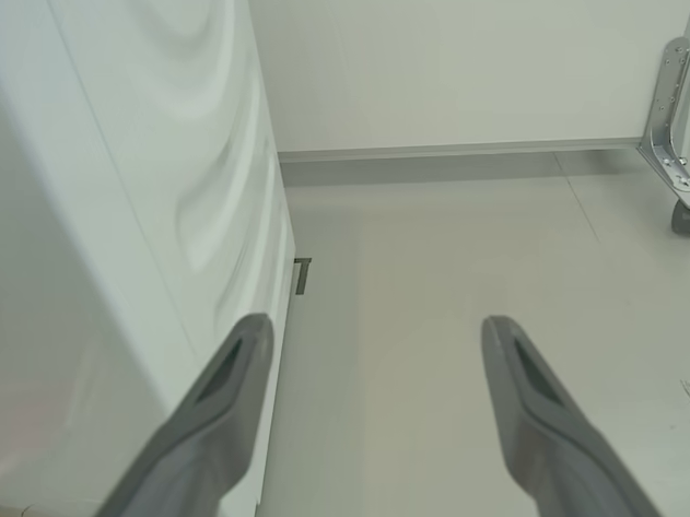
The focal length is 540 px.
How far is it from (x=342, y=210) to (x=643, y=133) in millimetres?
495

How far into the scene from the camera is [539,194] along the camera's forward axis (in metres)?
0.878

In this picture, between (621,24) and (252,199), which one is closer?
(252,199)

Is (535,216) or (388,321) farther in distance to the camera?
(535,216)

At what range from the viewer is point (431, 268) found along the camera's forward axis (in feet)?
2.468

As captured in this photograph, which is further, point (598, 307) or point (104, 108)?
point (598, 307)

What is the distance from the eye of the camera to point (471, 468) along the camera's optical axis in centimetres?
51.1

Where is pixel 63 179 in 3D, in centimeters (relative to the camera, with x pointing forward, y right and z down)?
(22.2, -11.4, -3.2)

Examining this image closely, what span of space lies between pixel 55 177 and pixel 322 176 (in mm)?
771

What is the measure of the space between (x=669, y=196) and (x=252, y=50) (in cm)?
68.8

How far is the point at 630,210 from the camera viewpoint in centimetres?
82.5

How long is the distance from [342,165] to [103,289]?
77.6cm

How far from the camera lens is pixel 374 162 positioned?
3.286ft

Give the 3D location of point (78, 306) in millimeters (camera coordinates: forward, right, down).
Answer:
(254, -125, 23)

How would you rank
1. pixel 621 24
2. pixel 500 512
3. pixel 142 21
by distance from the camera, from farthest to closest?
pixel 621 24 → pixel 500 512 → pixel 142 21

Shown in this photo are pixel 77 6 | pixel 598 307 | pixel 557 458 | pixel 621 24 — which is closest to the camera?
pixel 557 458

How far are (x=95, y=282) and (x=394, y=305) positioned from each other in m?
0.491

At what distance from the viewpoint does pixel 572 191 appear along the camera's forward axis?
2.875ft

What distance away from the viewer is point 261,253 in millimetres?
551

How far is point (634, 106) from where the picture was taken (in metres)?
0.823

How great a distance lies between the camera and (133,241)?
0.278 metres

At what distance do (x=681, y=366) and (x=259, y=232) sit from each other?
488mm

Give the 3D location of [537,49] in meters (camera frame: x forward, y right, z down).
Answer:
(0.772, 0.277, -0.298)
